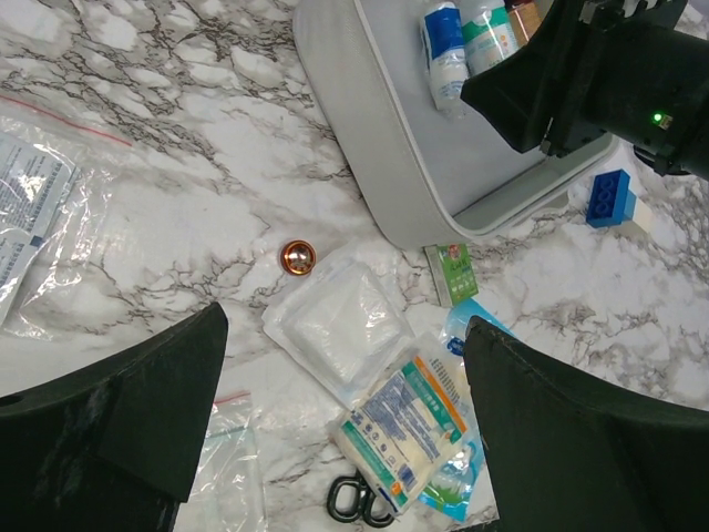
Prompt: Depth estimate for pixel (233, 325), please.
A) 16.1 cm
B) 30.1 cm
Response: B

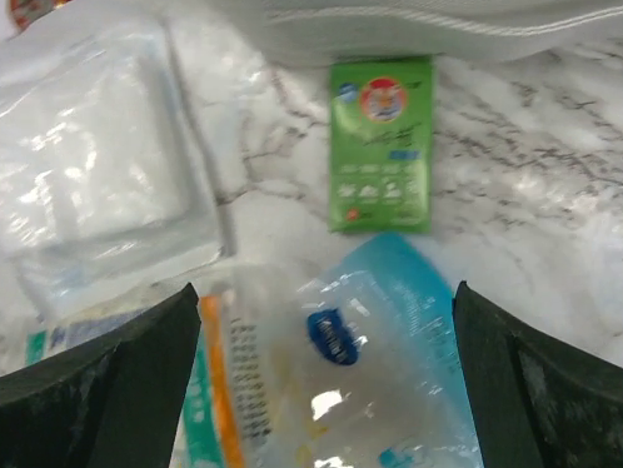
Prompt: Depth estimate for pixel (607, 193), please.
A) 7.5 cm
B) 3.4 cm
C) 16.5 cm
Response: C

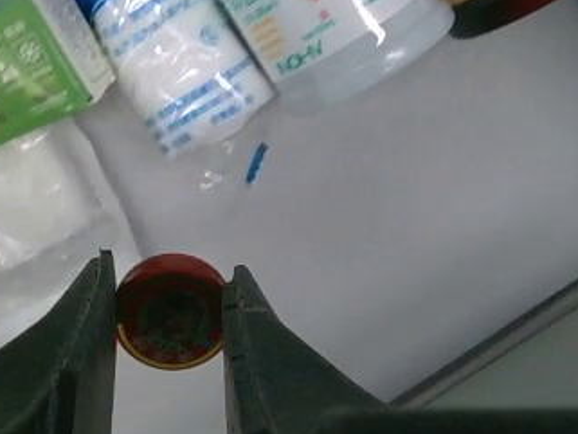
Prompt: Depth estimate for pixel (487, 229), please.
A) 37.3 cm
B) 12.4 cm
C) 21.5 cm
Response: C

